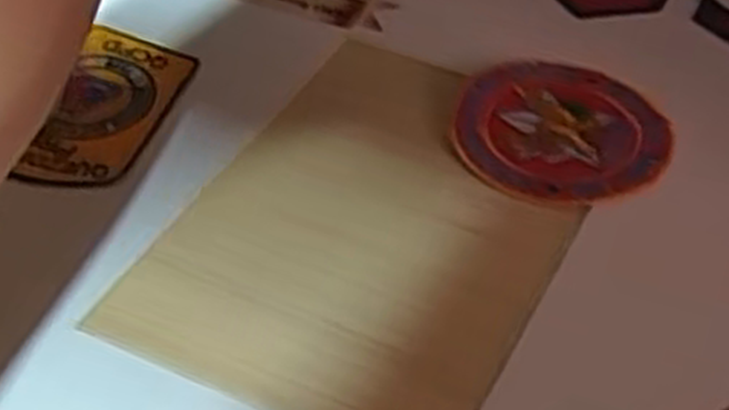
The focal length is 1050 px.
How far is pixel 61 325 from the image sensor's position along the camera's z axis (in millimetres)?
365

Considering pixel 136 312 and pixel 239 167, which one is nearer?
pixel 136 312

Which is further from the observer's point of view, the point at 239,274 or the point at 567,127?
the point at 567,127

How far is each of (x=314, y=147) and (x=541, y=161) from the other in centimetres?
9.5

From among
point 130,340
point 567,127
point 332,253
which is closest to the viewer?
point 130,340

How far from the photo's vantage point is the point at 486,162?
42.9cm

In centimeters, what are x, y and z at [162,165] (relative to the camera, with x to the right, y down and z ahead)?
(-8.1, -1.6, 42.5)

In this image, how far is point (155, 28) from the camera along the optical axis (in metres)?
0.496

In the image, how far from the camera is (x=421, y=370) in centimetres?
35.4

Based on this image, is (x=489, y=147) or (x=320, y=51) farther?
(x=320, y=51)

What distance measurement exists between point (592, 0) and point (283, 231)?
206mm

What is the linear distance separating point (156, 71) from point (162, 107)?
25mm

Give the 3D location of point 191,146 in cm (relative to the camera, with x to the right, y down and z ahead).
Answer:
(-7.1, -2.4, 43.5)

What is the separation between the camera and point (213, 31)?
0.495 metres

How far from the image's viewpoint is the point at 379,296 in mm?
382

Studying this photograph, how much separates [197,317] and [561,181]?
0.153m

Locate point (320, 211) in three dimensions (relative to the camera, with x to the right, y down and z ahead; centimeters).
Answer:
(-1.8, 0.3, 41.8)

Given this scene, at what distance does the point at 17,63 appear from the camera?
31.6 cm

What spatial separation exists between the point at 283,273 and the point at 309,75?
0.115 meters

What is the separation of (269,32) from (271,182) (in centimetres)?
9.8

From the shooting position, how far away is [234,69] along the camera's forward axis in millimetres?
473

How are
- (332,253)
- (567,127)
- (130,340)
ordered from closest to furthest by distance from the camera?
(130,340), (332,253), (567,127)

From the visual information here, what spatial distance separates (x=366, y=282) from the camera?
0.388 metres
